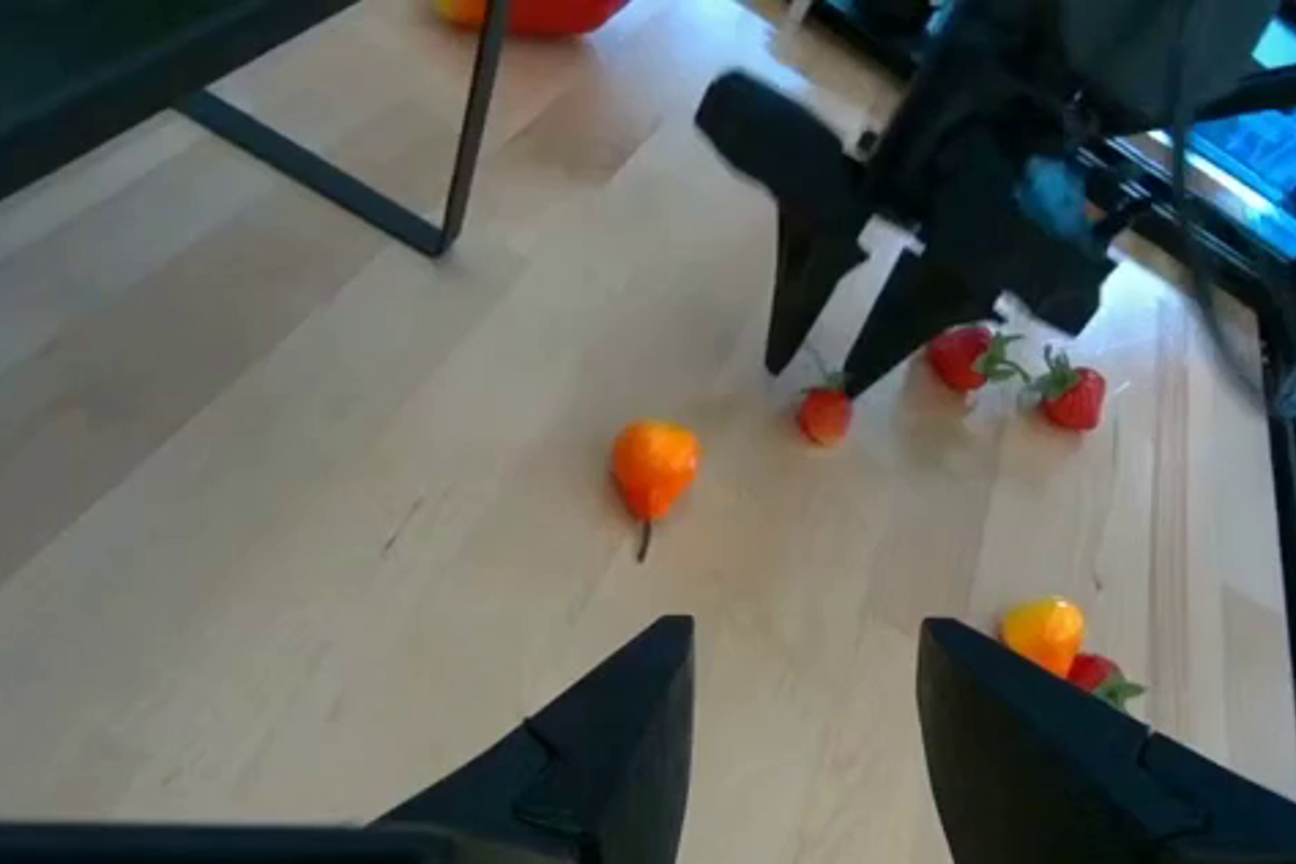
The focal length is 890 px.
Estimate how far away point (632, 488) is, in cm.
32.3
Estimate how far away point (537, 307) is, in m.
0.369
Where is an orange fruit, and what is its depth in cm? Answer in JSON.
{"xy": [1045, 624], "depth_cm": 35.6}
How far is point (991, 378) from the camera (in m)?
0.449
